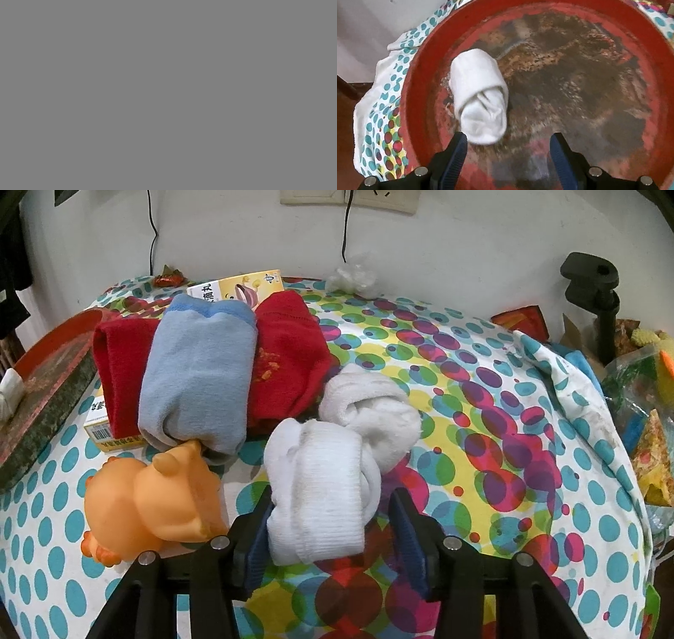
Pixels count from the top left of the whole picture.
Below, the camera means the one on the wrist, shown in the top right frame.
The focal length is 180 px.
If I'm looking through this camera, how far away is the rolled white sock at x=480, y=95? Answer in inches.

It's about 5.9 in away.

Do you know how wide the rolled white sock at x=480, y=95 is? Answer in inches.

Close to 1.9 in.

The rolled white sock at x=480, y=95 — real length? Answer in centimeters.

8.7 cm.

